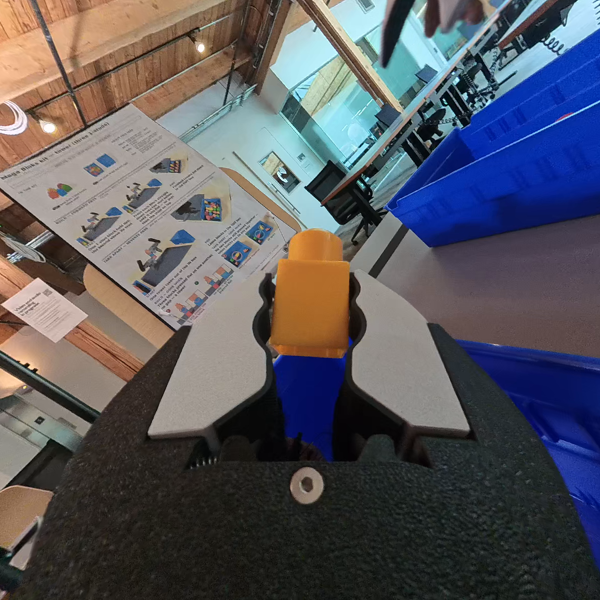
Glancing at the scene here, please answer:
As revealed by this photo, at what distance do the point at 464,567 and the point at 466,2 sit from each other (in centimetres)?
23.4

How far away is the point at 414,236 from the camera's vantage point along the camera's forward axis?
54.0 centimetres

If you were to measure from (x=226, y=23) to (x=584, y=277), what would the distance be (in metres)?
5.744

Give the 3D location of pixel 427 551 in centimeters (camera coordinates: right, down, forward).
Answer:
(1.9, 3.8, 4.3)

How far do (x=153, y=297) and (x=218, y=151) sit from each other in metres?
5.282

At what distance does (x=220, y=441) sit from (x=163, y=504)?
0.017 metres

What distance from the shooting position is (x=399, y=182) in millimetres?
4389

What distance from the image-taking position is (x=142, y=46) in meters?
3.254

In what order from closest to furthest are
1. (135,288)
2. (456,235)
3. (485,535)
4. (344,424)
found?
1. (485,535)
2. (344,424)
3. (456,235)
4. (135,288)

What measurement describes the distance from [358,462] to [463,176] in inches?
13.33

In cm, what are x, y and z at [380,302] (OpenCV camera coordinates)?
(3.0, 0.1, 10.2)

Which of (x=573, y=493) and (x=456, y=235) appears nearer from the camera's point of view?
(x=573, y=493)

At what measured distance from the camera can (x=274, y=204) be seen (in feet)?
1.839

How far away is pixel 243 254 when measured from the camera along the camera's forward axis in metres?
0.511

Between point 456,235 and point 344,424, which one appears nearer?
point 344,424

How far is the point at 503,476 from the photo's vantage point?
0.054 meters

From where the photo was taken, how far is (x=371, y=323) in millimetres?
93

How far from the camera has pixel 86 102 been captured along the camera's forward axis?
3.287 metres

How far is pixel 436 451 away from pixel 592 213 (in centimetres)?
32.6

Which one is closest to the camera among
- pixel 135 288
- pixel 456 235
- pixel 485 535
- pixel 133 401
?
pixel 485 535

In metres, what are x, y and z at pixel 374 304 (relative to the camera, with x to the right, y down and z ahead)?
(0.027, 0.001, 0.101)

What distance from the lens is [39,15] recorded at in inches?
74.67
